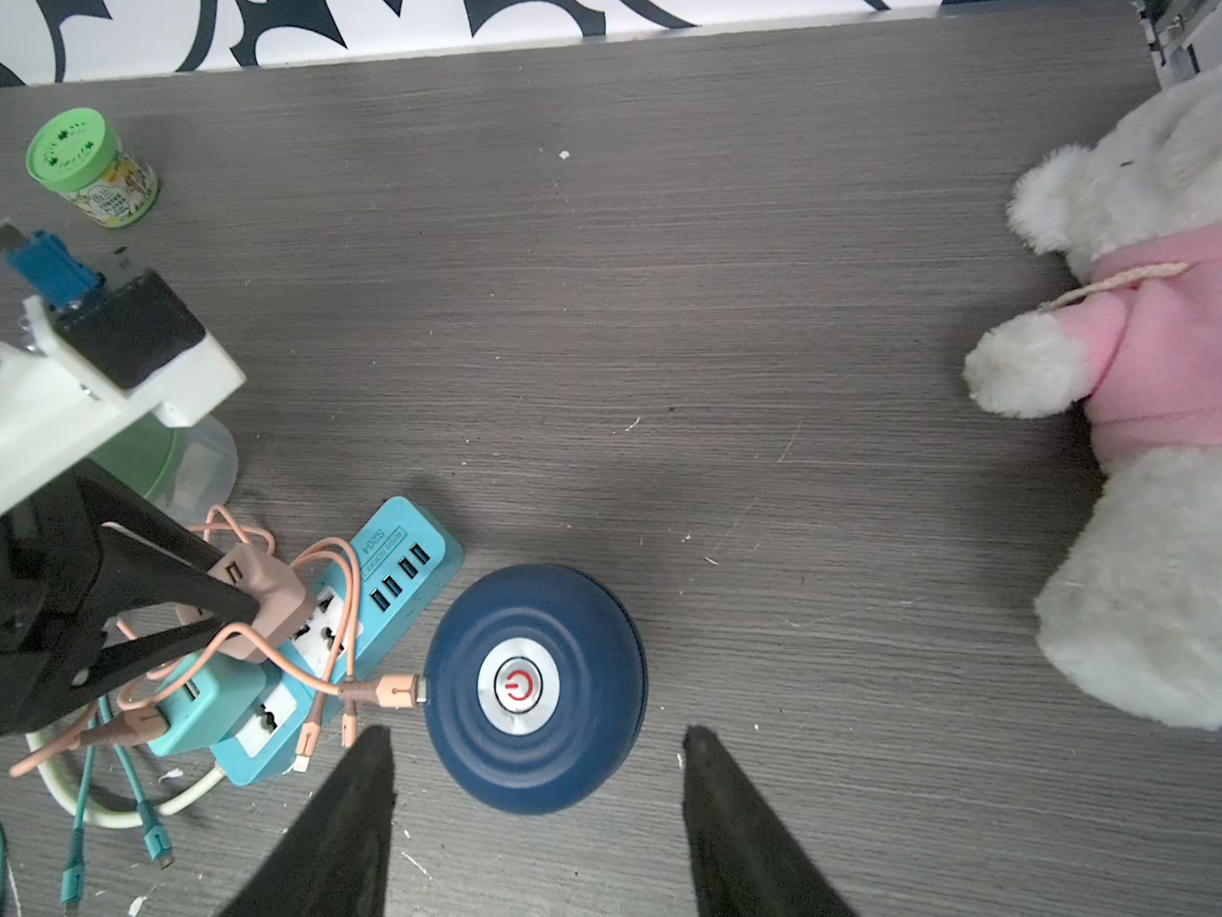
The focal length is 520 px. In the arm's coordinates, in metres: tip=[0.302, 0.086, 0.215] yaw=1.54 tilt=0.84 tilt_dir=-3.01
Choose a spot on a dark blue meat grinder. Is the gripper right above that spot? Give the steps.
Dark blue meat grinder: pixel (538, 685)
Spot straight below the gripper: (609, 712)
Error right in the picture ~ -0.024 m
Error up in the picture ~ 0.007 m
Picture right, in the arm's axes = (cos(yaw), sin(yaw)) = (cos(1.54), sin(1.54)) = (0.031, 1.000)
Picture up, in the arm's axes = (-sin(yaw), cos(yaw)) = (-1.000, 0.031)
Move = error right * picture right + error up * picture up = -0.024 * (0.031, 1.000) + 0.007 * (-1.000, 0.031) = (-0.008, -0.024) m
Target = tip + move = (0.302, 0.086) + (-0.008, -0.024) = (0.294, 0.062) m
Length of the move = sqrt((-0.008)**2 + (-0.024)**2) = 0.025 m
Lined up (within 0.02 m)? 0.025 >= 0.02, so no
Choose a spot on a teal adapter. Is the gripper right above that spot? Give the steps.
Teal adapter: pixel (204, 702)
Spot straight below the gripper: (609, 712)
Error right in the picture ~ -0.184 m
Error up in the picture ~ -0.003 m
Picture right, in the arm's axes = (cos(yaw), sin(yaw)) = (cos(1.54), sin(1.54)) = (0.031, 1.000)
Picture up, in the arm's axes = (-sin(yaw), cos(yaw)) = (-1.000, 0.031)
Move = error right * picture right + error up * picture up = -0.184 * (0.031, 1.000) + (-0.003) * (-1.000, 0.031) = (-0.003, -0.184) m
Target = tip + move = (0.302, 0.086) + (-0.003, -0.184) = (0.299, -0.098) m
Length of the move = sqrt((-0.003)**2 + (-0.184)**2) = 0.184 m
Lined up (within 0.02 m)? 0.184 >= 0.02, so no
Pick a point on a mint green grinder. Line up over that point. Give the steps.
Mint green grinder: pixel (164, 468)
Spot straight below the gripper: (609, 712)
Error right in the picture ~ -0.249 m
Error up in the picture ~ 0.106 m
Picture right, in the arm's axes = (cos(yaw), sin(yaw)) = (cos(1.54), sin(1.54)) = (0.031, 1.000)
Picture up, in the arm's axes = (-sin(yaw), cos(yaw)) = (-1.000, 0.031)
Move = error right * picture right + error up * picture up = -0.249 * (0.031, 1.000) + 0.106 * (-1.000, 0.031) = (-0.114, -0.246) m
Target = tip + move = (0.302, 0.086) + (-0.114, -0.246) = (0.188, -0.160) m
Length of the move = sqrt((-0.114)**2 + (-0.246)**2) = 0.271 m
Already lined up (within 0.02 m)? 0.271 >= 0.02, so no
